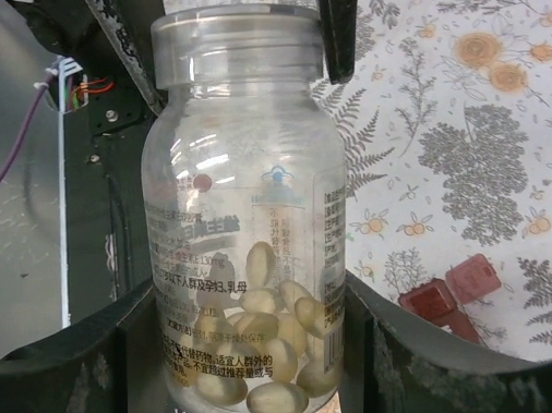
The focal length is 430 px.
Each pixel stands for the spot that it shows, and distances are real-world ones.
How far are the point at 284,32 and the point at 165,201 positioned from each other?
0.043m

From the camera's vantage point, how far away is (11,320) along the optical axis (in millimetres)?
449

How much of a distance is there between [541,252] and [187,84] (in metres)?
0.355

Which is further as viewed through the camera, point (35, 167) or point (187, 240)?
point (35, 167)

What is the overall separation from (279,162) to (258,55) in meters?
0.022

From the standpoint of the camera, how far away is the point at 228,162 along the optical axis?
0.289 feet

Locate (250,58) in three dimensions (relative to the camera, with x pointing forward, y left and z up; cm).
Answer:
(8.5, 0.5, 2.9)

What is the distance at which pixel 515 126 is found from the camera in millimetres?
389

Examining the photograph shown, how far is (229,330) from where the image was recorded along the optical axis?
0.302ft

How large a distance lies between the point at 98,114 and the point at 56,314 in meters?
0.236

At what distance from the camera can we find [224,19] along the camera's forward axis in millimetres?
83

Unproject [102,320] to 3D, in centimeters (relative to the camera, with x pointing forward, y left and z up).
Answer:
(9.2, 3.9, -2.5)

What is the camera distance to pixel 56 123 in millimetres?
530

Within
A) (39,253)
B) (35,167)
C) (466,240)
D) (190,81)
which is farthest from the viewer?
(35,167)

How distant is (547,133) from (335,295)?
363mm

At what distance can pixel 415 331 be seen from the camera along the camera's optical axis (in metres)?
0.087

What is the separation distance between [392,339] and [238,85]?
0.059 metres

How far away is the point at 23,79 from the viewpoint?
57.5cm

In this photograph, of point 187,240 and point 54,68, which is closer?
point 187,240

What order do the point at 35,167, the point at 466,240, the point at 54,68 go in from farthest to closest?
the point at 54,68, the point at 35,167, the point at 466,240

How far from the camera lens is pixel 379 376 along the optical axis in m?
0.085

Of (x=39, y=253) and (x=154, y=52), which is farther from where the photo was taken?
(x=39, y=253)

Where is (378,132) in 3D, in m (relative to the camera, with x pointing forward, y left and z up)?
(0.419, -0.098, 0.071)
